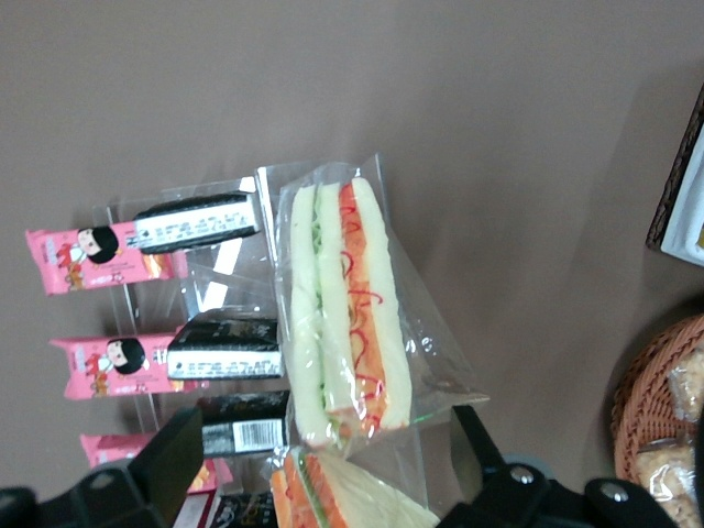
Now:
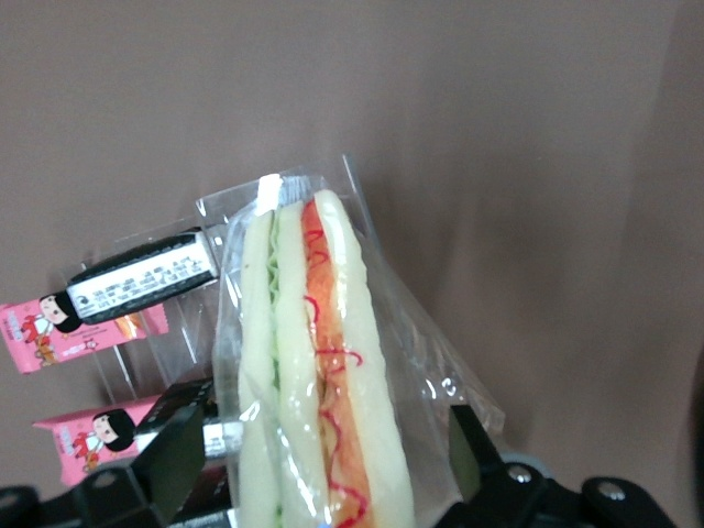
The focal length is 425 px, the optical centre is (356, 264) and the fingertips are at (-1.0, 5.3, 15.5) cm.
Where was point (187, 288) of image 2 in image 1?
[230, 237]
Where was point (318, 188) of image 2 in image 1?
[354, 175]
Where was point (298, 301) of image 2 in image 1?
[337, 255]
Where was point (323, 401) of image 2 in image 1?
[353, 323]
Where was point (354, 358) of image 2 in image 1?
[377, 298]
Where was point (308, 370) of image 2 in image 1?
[343, 302]
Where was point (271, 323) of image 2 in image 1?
[315, 267]
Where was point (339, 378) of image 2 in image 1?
[366, 309]
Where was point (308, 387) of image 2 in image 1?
[343, 313]
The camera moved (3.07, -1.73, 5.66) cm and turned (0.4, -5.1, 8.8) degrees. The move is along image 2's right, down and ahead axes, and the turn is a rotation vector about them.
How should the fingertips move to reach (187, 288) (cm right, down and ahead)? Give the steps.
Match in image 1: (230, 237)
Lens distortion: small
With the camera's turn undone = (230, 237) rotated by (-0.4, 5.1, -8.8) degrees = (268, 257)
Disparity in x = 268 - 187 = 81 px
Pixels from centre = 268 - 356 = -88 px
Depth = (focal length * move right - pixels from centre * move ahead) / disparity = (425 * 3.07 - (-88) * 5.66) / 81 = (1304.75 - (-498.08)) / 81 = 1802.83 / 81 = 22.3 cm
Right of the camera = (x - centre x) * depth / focal length = (187 - 356) * 22.3 / 425 = -8.9 cm
Down from the camera = (y - centre y) * depth / focal length = (288 - 264) * 22.3 / 425 = 1.3 cm
Offset = (right, down, depth) - fingertips = (-8.9, 1.3, 22.3) - (-1.0, 5.3, 15.5) = (-7.9, -4.0, 6.8) cm
Would the fingertips close on that exact spot? no
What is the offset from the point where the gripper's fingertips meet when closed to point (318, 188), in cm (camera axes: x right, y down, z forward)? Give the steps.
Match in image 1: (354, 175)
Lens distortion: small
With the camera's turn undone = (354, 175) rotated by (-0.4, 5.1, -8.8) degrees = (378, 176)
Disparity in x = 378 - 318 = 60 px
Pixels from centre = 378 - 356 = 22 px
Depth = (focal length * move right - pixels from centre * move ahead) / disparity = (425 * 3.07 - 22 * 5.66) / 60 = (1304.75 - 124.52) / 60 = 1180.23 / 60 = 19.7 cm
Right of the camera = (x - centre x) * depth / focal length = (318 - 356) * 19.7 / 425 = -1.8 cm
Down from the camera = (y - centre y) * depth / focal length = (188 - 264) * 19.7 / 425 = -3.5 cm
Offset = (right, down, depth) - fingertips = (-1.8, -3.5, 19.7) - (-1.0, 5.3, 15.5) = (-0.8, -8.8, 4.2) cm
Would the fingertips close on that exact spot? no
